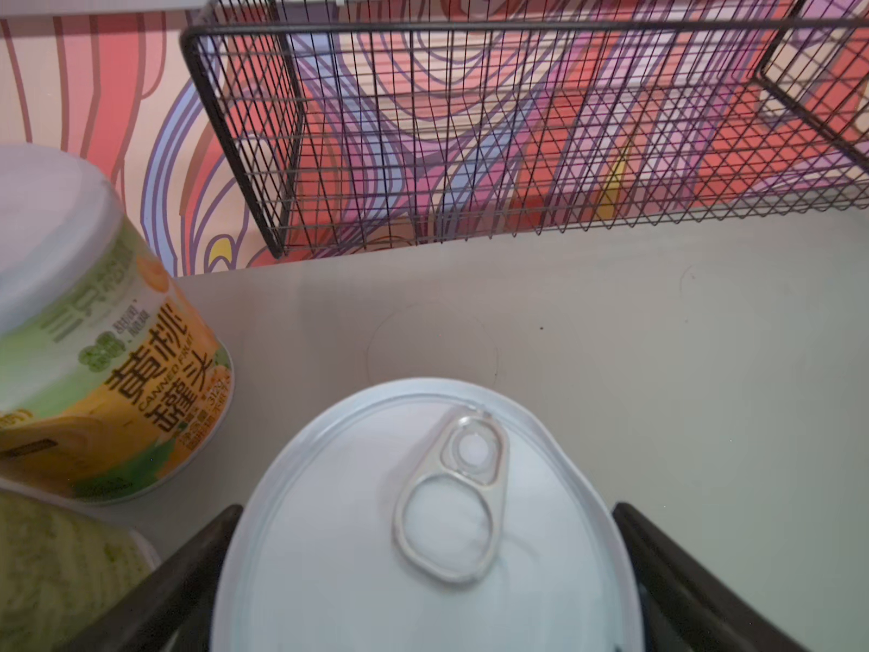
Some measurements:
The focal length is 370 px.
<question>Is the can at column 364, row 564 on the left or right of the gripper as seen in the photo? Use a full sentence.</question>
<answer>Relative to the gripper, the can at column 364, row 564 is on the left.</answer>
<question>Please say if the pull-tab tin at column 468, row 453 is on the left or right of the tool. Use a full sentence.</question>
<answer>Horizontally, the pull-tab tin at column 468, row 453 is offset from the gripper to the right.</answer>
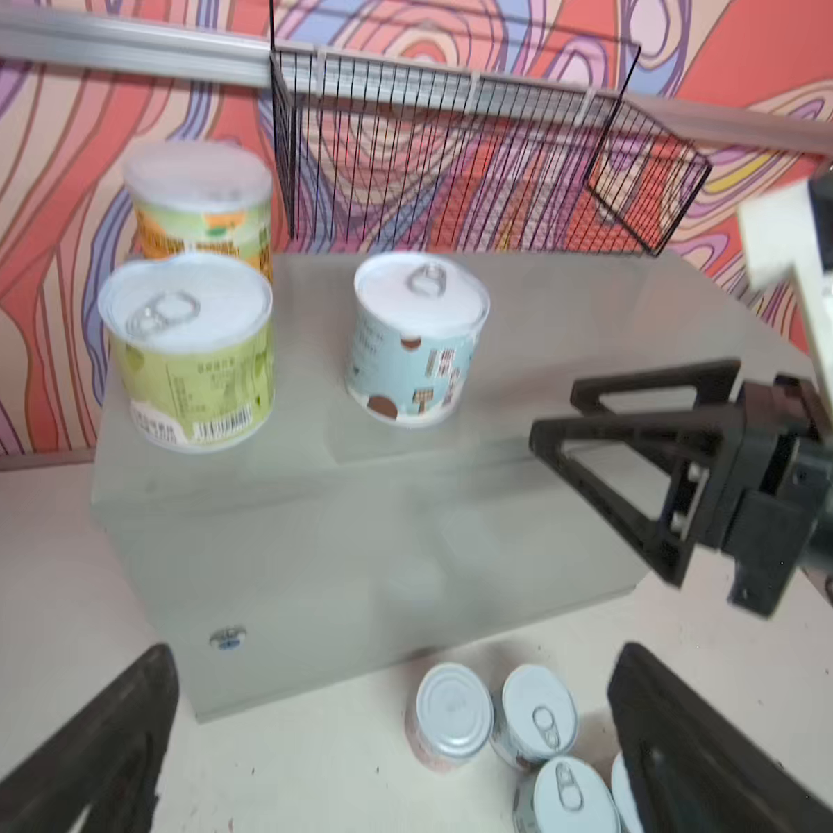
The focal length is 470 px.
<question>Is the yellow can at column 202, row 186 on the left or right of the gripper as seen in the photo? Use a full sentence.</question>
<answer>Relative to the gripper, the yellow can at column 202, row 186 is on the left.</answer>
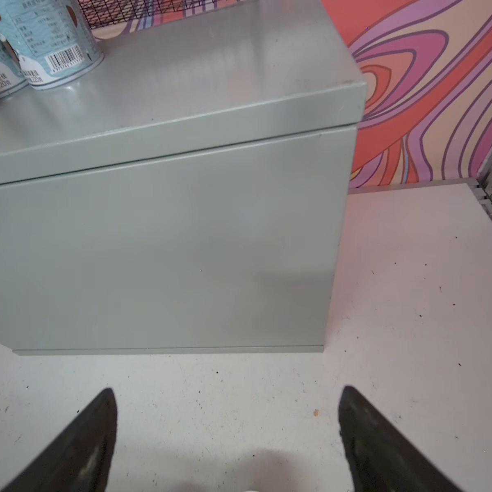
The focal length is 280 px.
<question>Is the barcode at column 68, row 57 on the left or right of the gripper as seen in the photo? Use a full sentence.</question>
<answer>Relative to the gripper, the barcode at column 68, row 57 is on the left.</answer>
